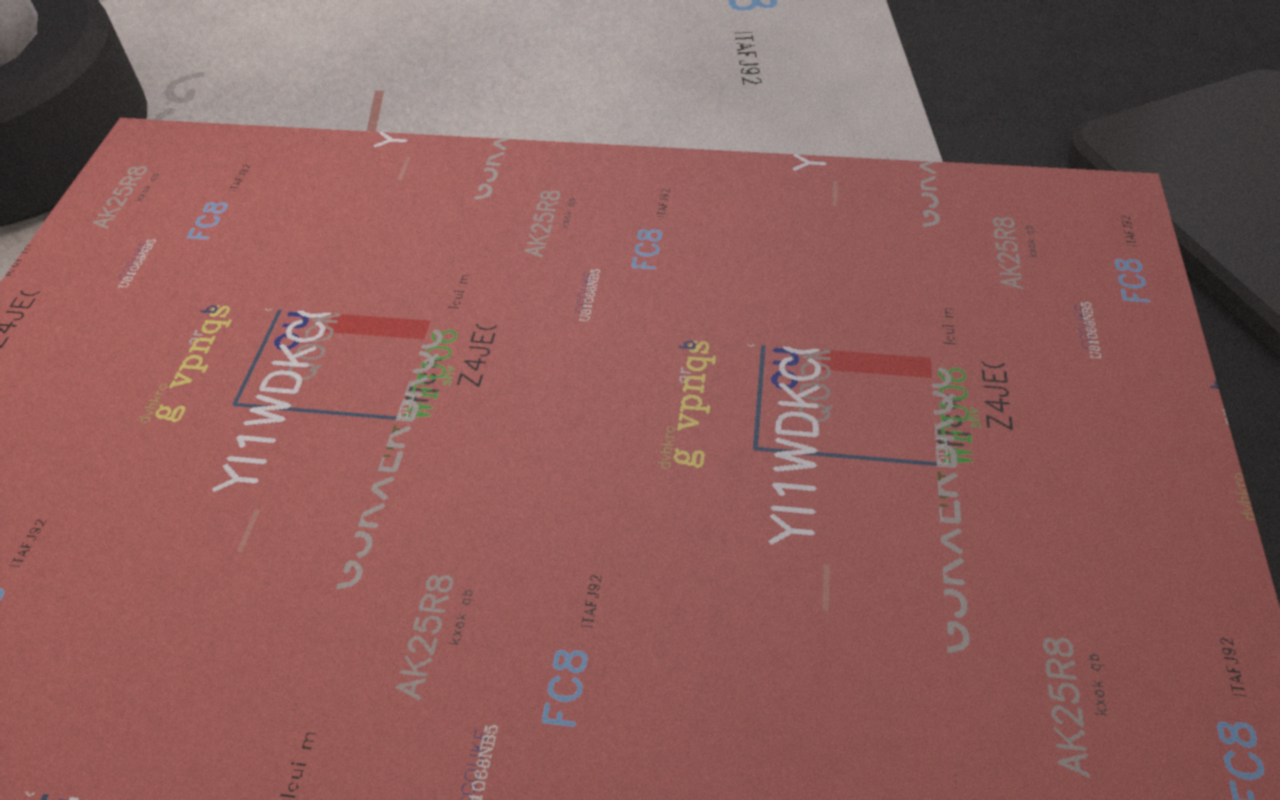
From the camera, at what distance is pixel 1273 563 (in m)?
0.21

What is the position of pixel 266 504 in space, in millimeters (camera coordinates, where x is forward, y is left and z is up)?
(184, 66, -18)

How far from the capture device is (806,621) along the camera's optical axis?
0.17 metres

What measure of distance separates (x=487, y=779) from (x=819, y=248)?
126mm

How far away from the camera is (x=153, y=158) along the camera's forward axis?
248mm

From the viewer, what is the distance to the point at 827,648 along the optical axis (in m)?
0.16

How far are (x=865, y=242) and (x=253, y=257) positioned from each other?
131 mm

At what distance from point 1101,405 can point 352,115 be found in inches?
8.97

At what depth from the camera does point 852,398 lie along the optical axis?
194mm

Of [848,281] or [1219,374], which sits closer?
[848,281]

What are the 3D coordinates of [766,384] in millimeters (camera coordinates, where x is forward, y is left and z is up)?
(197, -24, 3)

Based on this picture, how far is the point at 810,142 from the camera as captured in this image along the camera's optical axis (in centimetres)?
29.8

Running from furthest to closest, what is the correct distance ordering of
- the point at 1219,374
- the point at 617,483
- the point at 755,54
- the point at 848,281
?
1. the point at 755,54
2. the point at 1219,374
3. the point at 848,281
4. the point at 617,483

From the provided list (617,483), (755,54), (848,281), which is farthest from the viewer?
(755,54)

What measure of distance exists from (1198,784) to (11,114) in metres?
0.30

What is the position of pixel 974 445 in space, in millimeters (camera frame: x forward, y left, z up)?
(187, -60, -8)

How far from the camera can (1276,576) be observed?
0.21 metres

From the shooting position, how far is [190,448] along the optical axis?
0.19m

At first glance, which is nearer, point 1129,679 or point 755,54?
point 1129,679

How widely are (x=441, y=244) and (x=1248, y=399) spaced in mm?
183

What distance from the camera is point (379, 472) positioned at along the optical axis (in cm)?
18.8

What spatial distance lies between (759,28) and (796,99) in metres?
0.04

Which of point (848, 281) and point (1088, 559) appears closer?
point (1088, 559)
